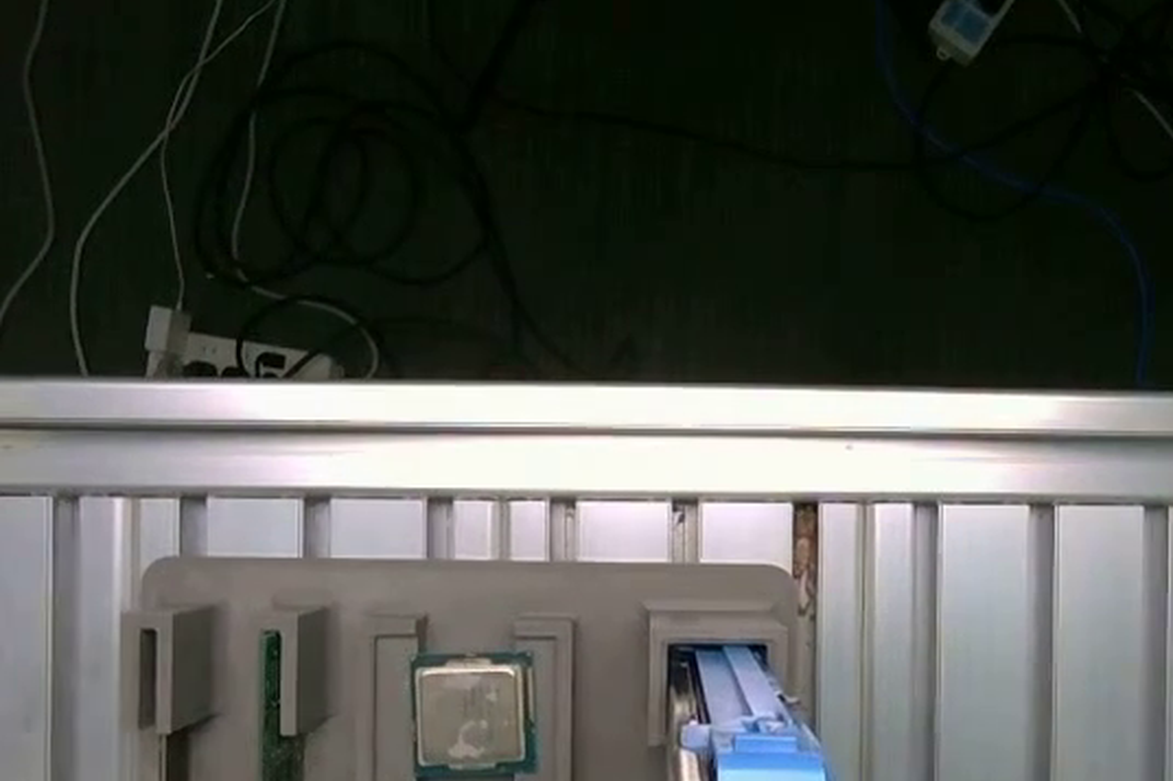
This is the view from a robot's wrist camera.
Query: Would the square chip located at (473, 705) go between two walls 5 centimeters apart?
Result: yes
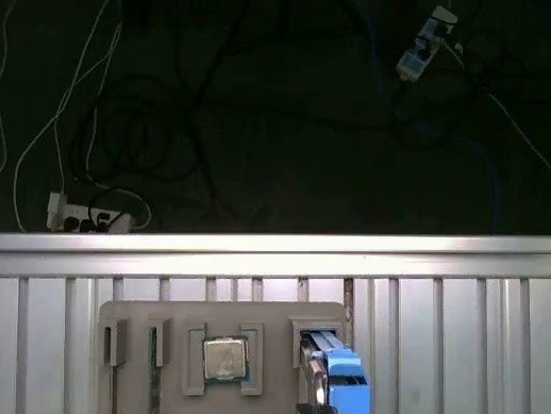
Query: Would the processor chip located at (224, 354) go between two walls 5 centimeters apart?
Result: yes
